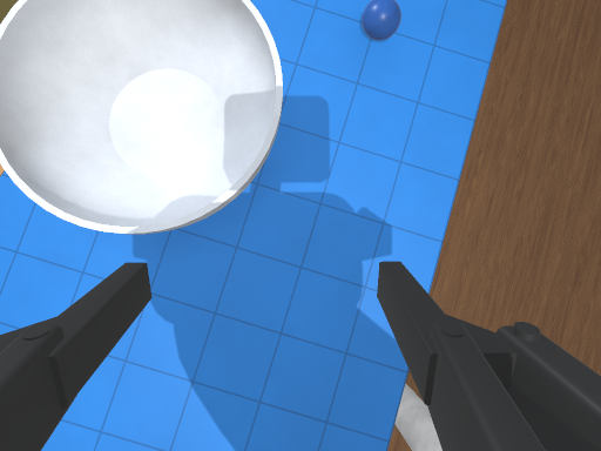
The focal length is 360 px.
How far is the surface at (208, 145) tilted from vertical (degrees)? 90 degrees
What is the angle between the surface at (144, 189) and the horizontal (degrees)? 30 degrees
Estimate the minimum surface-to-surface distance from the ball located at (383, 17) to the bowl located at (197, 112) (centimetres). 8.5 cm
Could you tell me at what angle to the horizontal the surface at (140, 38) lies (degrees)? 37 degrees
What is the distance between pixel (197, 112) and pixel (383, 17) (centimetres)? 15.3 cm
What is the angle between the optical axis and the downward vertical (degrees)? 6 degrees
